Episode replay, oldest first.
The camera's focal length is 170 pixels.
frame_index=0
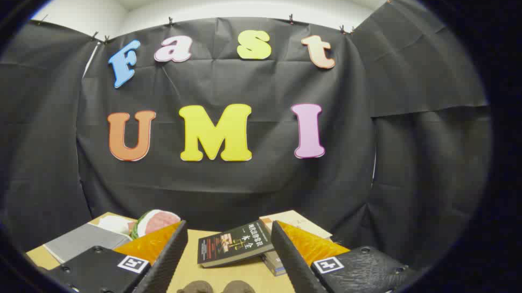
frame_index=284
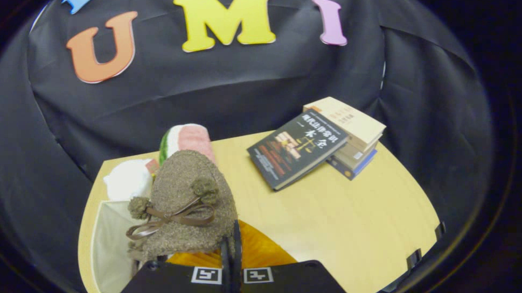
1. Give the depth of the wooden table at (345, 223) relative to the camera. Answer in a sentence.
I'd estimate 35.9 cm.
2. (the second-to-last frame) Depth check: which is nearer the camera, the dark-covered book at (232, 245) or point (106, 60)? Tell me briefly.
The dark-covered book at (232, 245), by the look of it.
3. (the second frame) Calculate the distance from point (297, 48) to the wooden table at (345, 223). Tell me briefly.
About 73.2 cm apart.
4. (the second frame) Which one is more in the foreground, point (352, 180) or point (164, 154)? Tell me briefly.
point (164, 154)
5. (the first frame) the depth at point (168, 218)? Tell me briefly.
About 57.2 cm.
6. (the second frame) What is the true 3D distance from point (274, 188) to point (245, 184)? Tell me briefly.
Approximately 9.0 cm.
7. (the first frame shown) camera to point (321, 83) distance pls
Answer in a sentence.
I'd estimate 87.1 cm.
